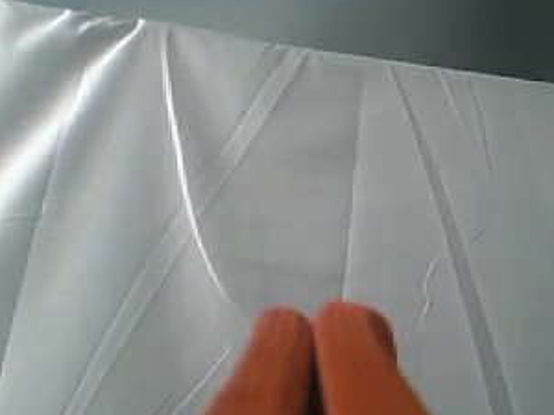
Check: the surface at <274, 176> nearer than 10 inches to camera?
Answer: Nope
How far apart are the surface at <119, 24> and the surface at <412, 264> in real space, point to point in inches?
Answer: About 12.9 inches
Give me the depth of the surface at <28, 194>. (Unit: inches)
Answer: About 28.9 inches
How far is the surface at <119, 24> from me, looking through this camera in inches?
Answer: About 31.2 inches
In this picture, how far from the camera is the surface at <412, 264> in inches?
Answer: About 29.0 inches
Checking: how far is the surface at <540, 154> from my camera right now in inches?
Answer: About 30.8 inches
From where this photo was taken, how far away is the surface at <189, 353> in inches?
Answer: About 27.9 inches
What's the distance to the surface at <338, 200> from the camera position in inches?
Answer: About 29.9 inches
